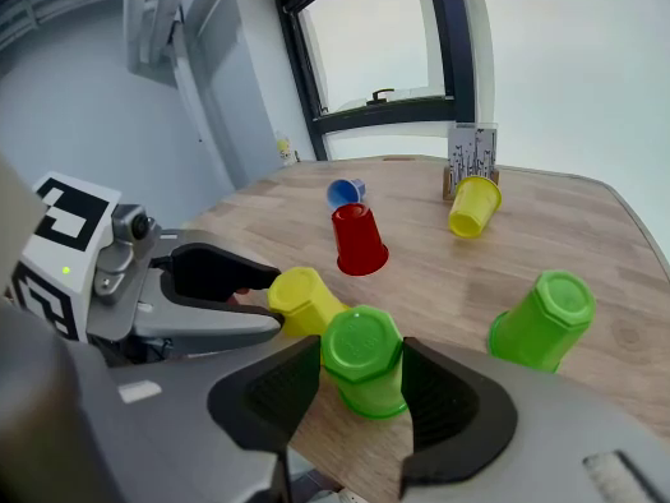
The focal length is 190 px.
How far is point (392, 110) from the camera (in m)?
0.806
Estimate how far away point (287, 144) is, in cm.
91.3
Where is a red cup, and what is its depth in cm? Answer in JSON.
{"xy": [363, 252], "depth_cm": 23.5}
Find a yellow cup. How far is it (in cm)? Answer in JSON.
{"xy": [479, 197], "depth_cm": 24.3}
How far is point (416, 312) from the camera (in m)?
0.190
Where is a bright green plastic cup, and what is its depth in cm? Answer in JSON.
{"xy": [532, 336], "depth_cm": 9.9}
